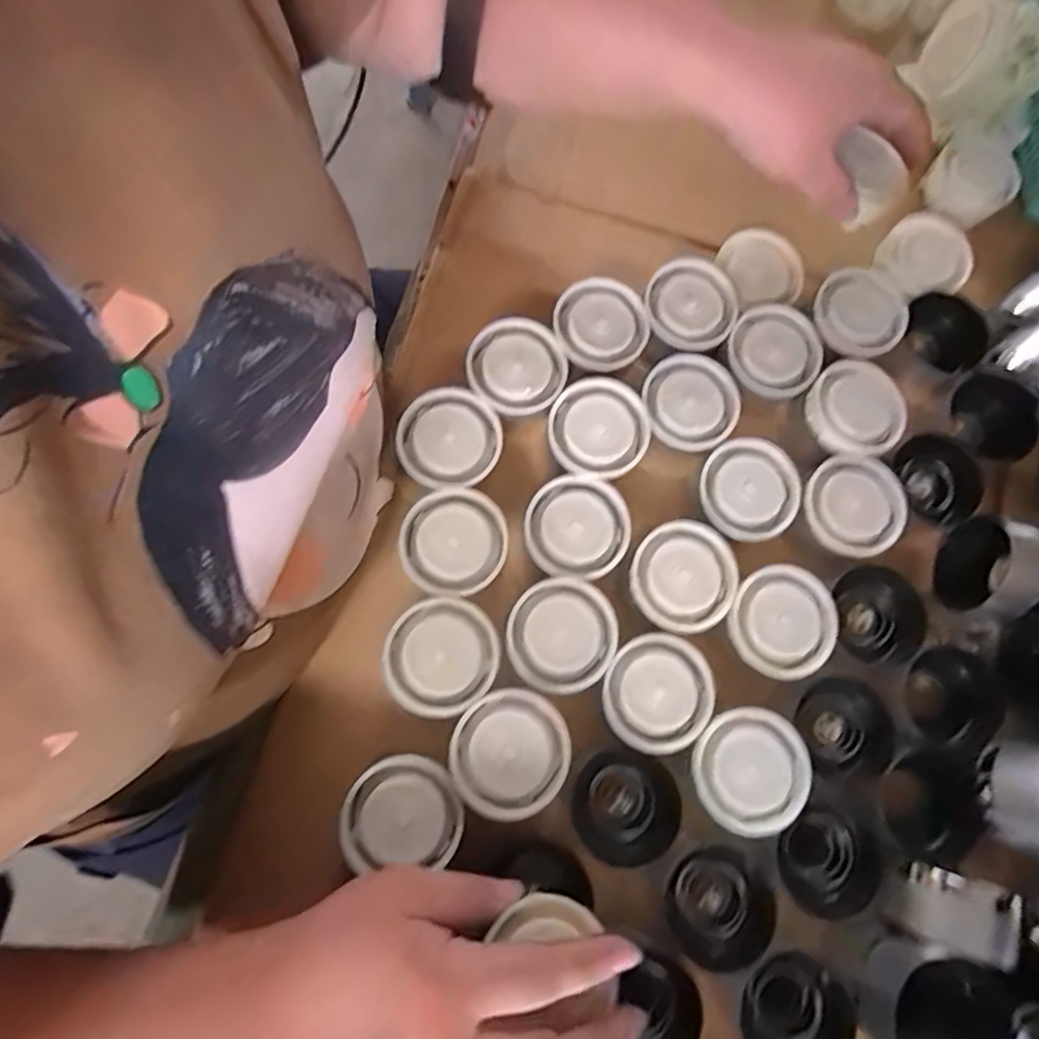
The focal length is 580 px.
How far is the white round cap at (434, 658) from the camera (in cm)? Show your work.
Endpoints: (441, 597), (441, 719)
Physical size ~ 6.8 cm
Size in the image = 719 - 597 = 122 px
Distance = focal length * physical size / size in the image = 580 * 6.8 / 122 = 32.3 cm
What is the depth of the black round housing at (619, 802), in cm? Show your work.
Endpoints: (625, 749), (625, 868)
Physical size ~ 6.9 cm
Size in the image = 868 - 749 = 119 px
Distance = focal length * physical size / size in the image = 580 * 6.9 / 119 = 33.6 cm
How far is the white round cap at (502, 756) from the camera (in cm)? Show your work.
Endpoints: (511, 688), (511, 823)
Physical size ~ 7.3 cm
Size in the image = 823 - 688 = 135 px
Distance = focal length * physical size / size in the image = 580 * 7.3 / 135 = 31.4 cm
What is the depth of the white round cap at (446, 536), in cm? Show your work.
Endpoints: (398, 542), (508, 542)
Physical size ~ 6.8 cm
Size in the image = 508 - 398 = 110 px
Distance = focal length * physical size / size in the image = 580 * 6.8 / 110 = 35.9 cm
